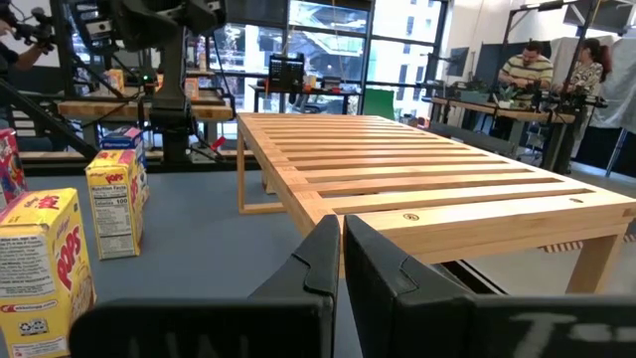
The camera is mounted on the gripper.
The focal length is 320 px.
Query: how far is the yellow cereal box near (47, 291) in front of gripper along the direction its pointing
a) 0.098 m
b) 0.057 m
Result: b
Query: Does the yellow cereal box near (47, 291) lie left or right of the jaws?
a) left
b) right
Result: a
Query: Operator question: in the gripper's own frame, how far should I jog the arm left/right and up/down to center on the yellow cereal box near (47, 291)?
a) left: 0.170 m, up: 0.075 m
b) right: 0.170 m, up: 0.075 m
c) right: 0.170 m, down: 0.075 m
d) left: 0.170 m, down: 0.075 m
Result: d
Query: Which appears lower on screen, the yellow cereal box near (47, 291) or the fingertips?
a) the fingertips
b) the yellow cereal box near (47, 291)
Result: b
